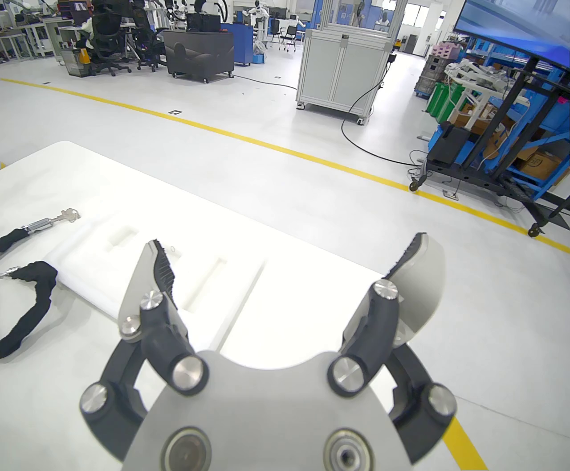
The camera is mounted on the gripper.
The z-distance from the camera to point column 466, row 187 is 1.79 meters.
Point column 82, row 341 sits 0.29 meters from the camera.
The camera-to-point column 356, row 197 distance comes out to 1.53 meters.
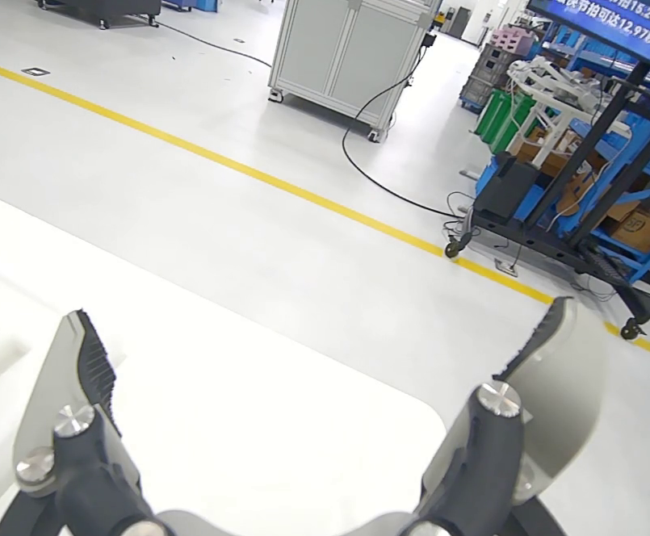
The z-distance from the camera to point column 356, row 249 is 1.72 meters.
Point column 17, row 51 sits 2.41 meters from the camera.
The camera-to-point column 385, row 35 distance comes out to 2.61 meters.
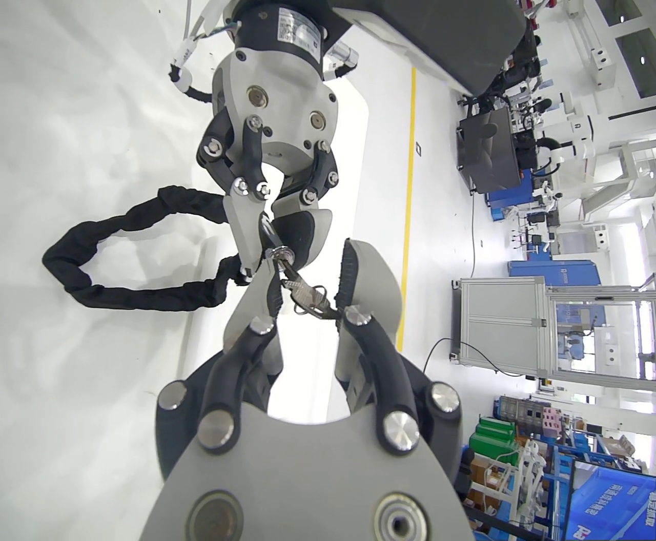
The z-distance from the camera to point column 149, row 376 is 0.28 meters.
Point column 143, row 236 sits 0.29 meters from the camera.
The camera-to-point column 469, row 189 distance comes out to 3.82 meters.
